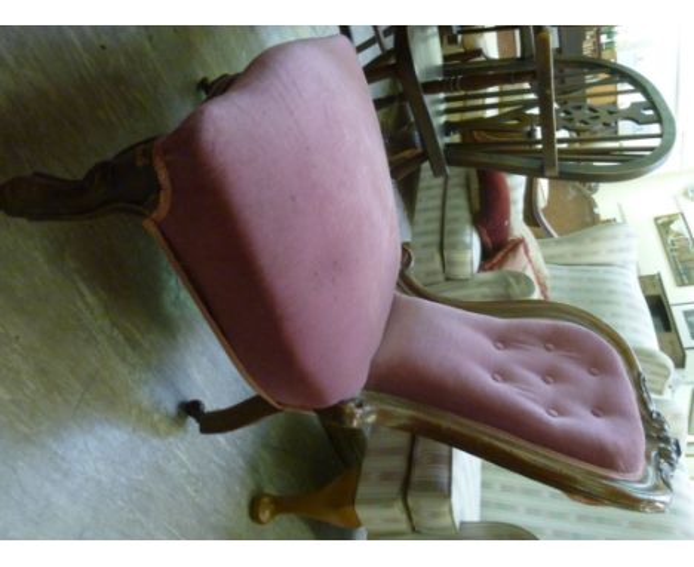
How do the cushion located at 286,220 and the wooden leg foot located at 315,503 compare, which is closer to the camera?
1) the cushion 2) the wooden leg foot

1) the cushion

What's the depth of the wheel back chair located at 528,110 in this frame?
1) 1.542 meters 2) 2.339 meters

2) 2.339 meters

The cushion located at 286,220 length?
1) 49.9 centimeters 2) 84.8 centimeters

1) 49.9 centimeters

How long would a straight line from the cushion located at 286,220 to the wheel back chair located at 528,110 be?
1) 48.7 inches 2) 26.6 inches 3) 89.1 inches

1) 48.7 inches

